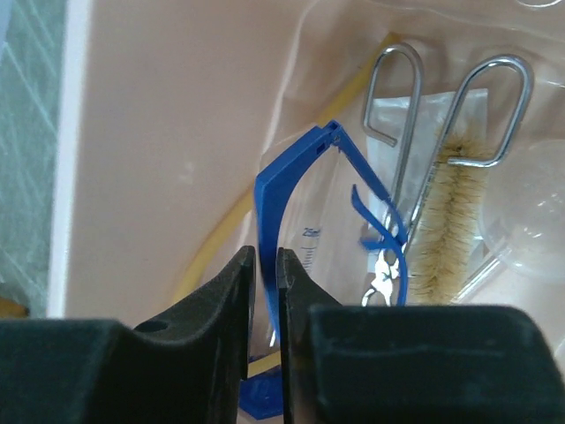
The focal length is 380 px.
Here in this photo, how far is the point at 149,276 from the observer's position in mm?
169

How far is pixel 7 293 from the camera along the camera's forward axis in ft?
1.600

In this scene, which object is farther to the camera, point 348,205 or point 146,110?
point 348,205

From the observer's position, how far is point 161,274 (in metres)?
0.175

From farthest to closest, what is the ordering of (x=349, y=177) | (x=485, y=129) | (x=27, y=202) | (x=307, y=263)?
(x=27, y=202), (x=307, y=263), (x=349, y=177), (x=485, y=129)

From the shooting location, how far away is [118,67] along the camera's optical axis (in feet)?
0.389

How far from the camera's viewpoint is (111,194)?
5.38 inches

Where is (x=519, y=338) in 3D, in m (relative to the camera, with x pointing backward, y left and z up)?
(-0.034, -0.021, -0.011)

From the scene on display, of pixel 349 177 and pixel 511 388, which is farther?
pixel 349 177

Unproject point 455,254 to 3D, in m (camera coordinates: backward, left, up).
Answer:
(-0.198, -0.090, -0.022)

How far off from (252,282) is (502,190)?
0.438ft

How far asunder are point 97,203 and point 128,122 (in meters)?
0.030

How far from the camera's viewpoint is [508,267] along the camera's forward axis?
0.190 metres

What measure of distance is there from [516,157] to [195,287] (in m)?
0.169

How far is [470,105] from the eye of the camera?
0.615 feet

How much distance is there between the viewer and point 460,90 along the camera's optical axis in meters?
0.187

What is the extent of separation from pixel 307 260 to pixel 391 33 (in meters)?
0.141
